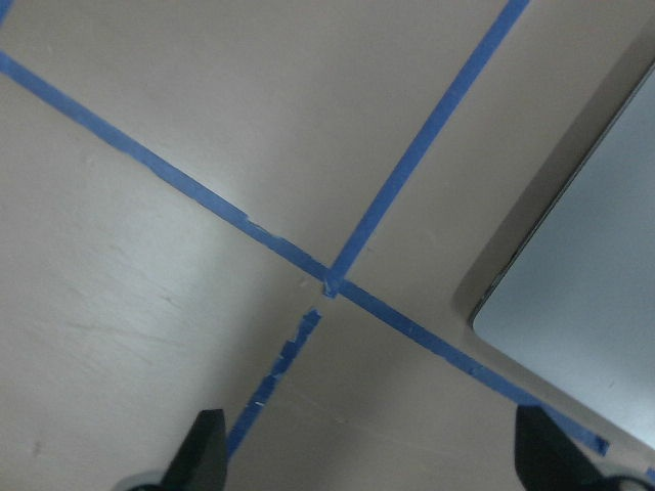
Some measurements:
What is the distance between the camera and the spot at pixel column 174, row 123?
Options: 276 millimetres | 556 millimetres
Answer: 276 millimetres
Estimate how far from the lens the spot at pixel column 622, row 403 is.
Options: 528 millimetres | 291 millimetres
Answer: 291 millimetres
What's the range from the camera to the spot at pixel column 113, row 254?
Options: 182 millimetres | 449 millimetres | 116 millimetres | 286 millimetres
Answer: 286 millimetres
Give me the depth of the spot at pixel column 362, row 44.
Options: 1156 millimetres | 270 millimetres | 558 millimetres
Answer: 270 millimetres
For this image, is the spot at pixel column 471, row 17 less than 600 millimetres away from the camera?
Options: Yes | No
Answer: Yes
